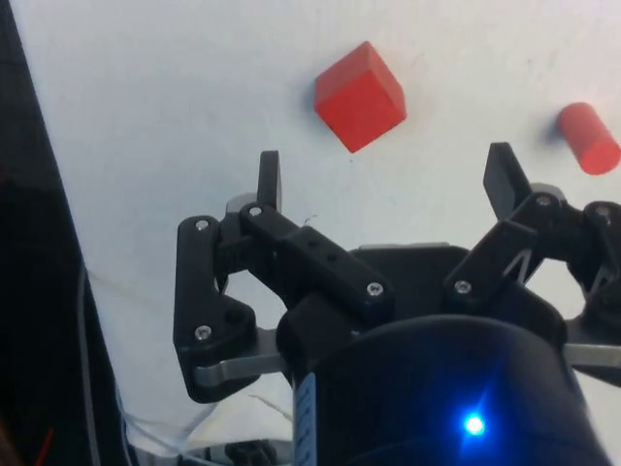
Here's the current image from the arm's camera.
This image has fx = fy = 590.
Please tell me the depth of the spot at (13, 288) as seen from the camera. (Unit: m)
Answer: 1.280 metres
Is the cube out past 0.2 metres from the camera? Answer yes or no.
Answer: yes
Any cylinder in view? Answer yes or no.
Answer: yes
